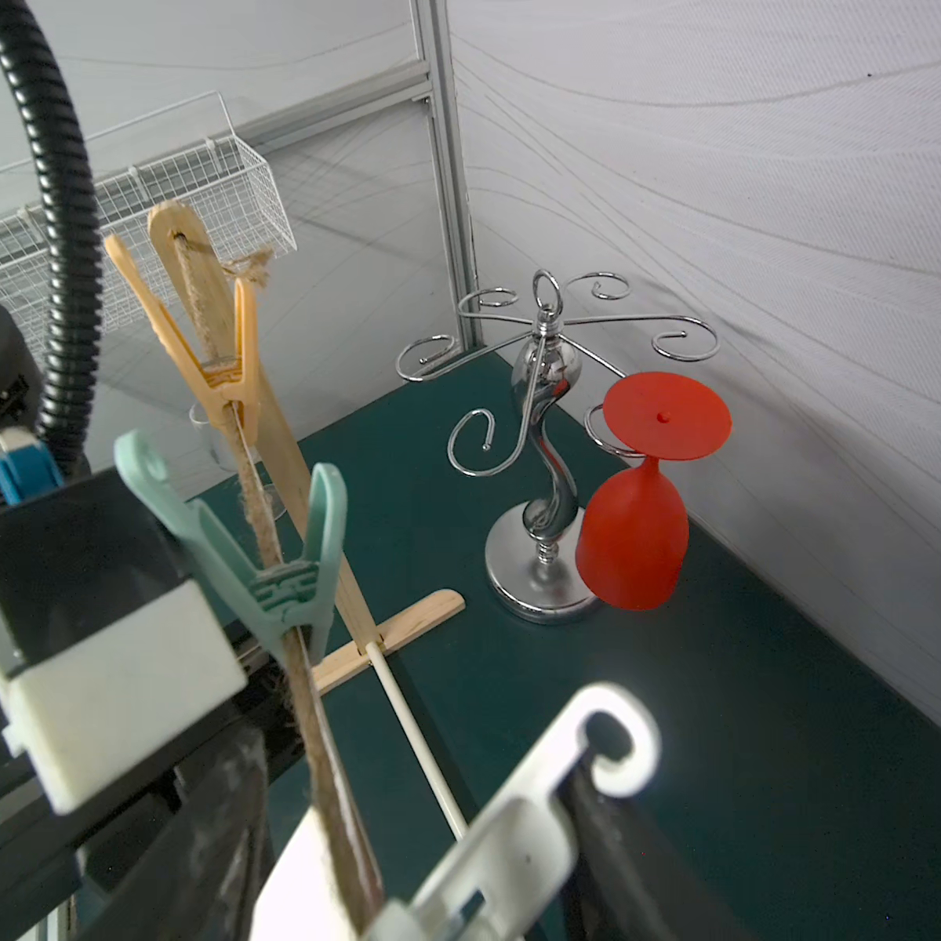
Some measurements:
> how far to the white clothes peg at (525,806) from the fingertips
(in millimetres)
The separation between the fingertips and the white clothes peg at (525,806) measures 28 millimetres.
